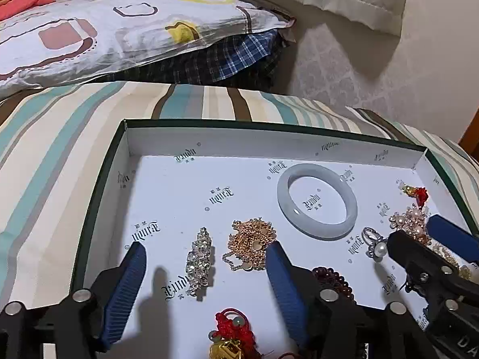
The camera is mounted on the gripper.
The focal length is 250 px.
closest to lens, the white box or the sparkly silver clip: The sparkly silver clip.
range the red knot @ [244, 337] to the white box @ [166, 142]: 15.0 centimetres.
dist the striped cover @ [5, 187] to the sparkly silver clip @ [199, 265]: 17.8 centimetres.
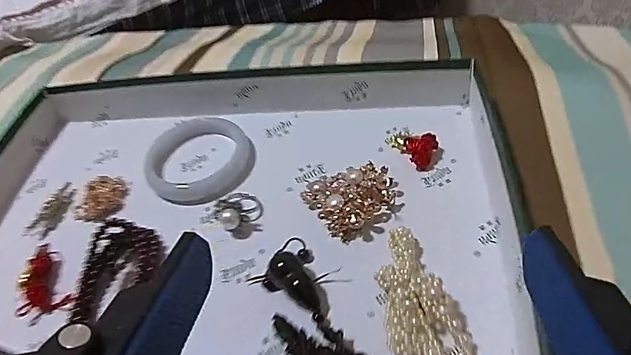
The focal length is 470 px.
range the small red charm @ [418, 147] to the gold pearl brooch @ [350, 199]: 5.0 centimetres.
